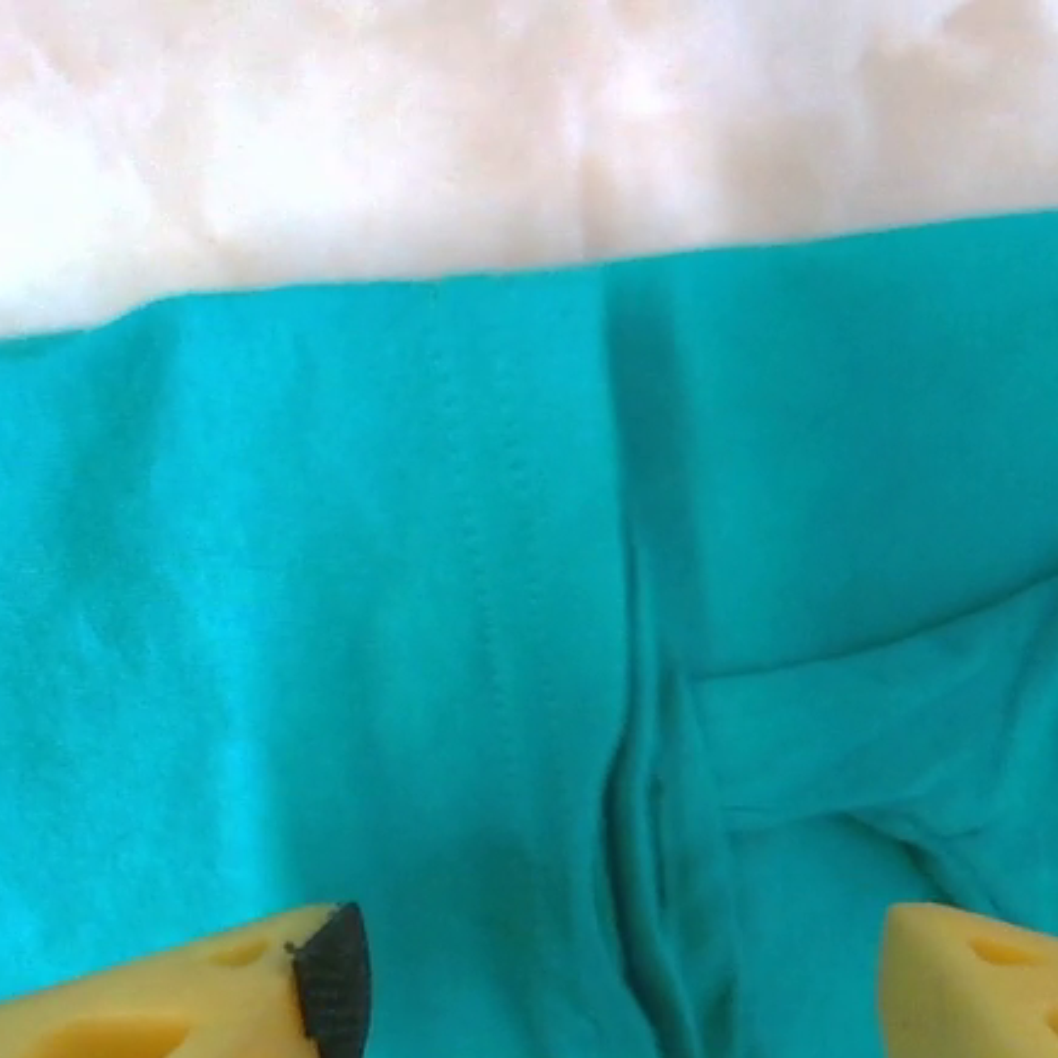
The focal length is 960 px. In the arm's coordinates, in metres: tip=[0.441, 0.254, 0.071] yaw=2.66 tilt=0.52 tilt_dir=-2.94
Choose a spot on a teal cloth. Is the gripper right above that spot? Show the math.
Teal cloth: at (629, 624)
Going straight down, the gripper lands at: (491, 809)
Offset right in the picture ≈ 0.023 m
Offset up in the picture ≈ 0.023 m
Picture right, in the arm's axes = (cos(yaw), sin(yaw)) = (cos(2.66), sin(2.66)) = (-0.886, 0.463)
Picture up, in the arm's axes = (-sin(yaw), cos(yaw)) = (-0.463, -0.886)
Move = offset right · picture right + offset up · picture up = 0.023 · (-0.886, 0.463) + 0.023 · (-0.463, -0.886) = (-0.031, -0.010) m
New position = tip + move = (0.441, 0.254) + (-0.031, -0.010) = (0.410, 0.244) m
Distance to move = √((-0.031)² + (-0.010)²) = 0.033 m
Lined up (within 0.02 m)? 0.033 ≥ 0.02, so no
